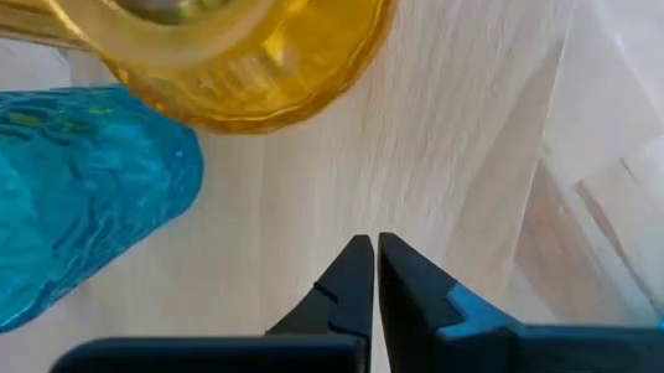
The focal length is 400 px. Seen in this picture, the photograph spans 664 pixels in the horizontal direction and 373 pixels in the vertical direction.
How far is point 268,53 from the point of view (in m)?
0.073

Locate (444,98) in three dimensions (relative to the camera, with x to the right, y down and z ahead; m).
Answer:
(0.043, -0.034, 0.153)

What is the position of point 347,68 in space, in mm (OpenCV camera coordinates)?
(3, -24, 81)

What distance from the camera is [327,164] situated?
0.167 meters

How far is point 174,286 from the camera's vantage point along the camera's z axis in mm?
196

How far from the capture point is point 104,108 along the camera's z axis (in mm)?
133

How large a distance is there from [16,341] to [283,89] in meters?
0.319

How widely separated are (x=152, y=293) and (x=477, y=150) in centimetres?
16.6

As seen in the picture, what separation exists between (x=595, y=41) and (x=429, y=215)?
0.111 metres

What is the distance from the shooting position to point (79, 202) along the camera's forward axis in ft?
0.351

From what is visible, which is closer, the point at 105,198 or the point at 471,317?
the point at 471,317

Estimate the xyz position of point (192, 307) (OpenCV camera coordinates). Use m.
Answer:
(-0.069, 0.060, 0.198)

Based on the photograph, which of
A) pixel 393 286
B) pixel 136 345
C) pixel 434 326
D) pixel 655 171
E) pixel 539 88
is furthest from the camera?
pixel 655 171

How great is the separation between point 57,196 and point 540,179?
0.656 ft

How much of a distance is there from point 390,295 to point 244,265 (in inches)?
4.64

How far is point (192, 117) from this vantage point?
90mm

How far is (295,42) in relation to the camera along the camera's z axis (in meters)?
0.074

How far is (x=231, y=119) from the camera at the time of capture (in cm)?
8.8

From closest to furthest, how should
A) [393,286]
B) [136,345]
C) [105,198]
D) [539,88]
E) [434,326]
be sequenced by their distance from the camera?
[136,345] < [434,326] < [393,286] < [105,198] < [539,88]

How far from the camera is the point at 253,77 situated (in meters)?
0.077

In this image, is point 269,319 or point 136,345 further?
point 269,319

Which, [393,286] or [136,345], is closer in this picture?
[136,345]

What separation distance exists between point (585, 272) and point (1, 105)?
0.832 feet
